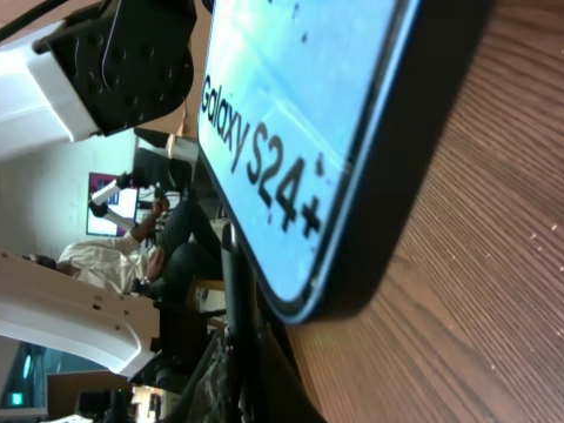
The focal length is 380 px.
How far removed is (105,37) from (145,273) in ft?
6.982

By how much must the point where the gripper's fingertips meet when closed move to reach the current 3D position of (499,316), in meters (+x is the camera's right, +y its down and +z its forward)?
(0.124, 0.022, 0.119)

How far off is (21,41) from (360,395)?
34.0 cm

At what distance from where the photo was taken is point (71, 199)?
3737 millimetres

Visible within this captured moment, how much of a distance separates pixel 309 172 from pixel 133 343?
1.183 feet

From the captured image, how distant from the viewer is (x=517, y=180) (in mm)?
214

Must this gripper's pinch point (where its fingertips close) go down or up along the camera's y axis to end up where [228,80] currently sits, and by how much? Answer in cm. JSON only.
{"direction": "up", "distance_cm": 5.9}

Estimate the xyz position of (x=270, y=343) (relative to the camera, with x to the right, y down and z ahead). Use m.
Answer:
(-0.003, 0.029, 0.083)

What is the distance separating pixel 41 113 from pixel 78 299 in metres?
0.188

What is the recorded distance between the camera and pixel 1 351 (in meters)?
3.652

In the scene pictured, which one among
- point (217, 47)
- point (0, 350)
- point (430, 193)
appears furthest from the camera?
point (0, 350)

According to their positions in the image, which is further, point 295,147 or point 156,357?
point 156,357

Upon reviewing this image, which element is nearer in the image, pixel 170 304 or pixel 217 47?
pixel 217 47

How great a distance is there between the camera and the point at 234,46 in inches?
2.75

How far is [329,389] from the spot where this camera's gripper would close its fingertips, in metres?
0.298

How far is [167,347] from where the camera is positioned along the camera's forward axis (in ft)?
1.183

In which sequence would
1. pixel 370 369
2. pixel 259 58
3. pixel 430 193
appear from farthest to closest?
pixel 370 369 → pixel 430 193 → pixel 259 58

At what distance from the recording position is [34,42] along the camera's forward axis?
18.7 cm

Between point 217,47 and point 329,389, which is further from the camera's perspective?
point 329,389

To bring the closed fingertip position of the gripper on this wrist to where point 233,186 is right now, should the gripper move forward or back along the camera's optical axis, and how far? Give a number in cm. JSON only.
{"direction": "back", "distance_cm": 3.1}

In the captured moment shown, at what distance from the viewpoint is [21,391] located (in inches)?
135.89

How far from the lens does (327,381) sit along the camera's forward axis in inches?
14.32

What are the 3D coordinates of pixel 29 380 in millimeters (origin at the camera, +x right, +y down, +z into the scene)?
(-2448, 1640, 3511)

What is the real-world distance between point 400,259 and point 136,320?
0.246m

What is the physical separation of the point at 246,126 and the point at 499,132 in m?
0.216

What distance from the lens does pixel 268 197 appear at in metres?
0.050

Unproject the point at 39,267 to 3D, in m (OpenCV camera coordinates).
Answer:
(-0.211, 0.049, 0.315)
